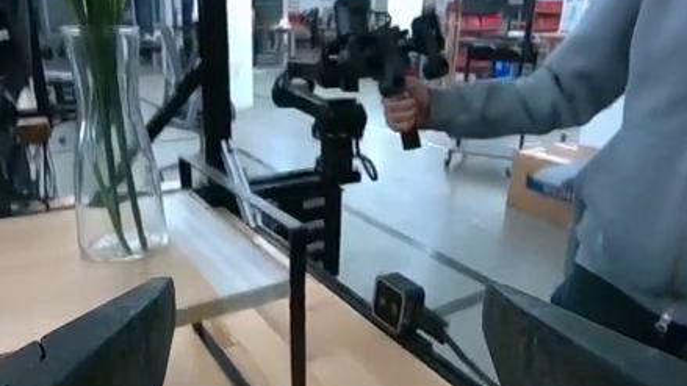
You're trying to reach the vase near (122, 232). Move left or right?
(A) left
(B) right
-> (A) left
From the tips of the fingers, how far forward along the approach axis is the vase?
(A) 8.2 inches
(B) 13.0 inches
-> (A) 8.2 inches
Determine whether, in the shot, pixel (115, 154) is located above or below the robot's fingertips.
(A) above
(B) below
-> (A) above
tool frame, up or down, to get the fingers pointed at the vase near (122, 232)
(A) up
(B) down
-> (B) down
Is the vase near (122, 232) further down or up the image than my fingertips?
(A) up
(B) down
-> (A) up
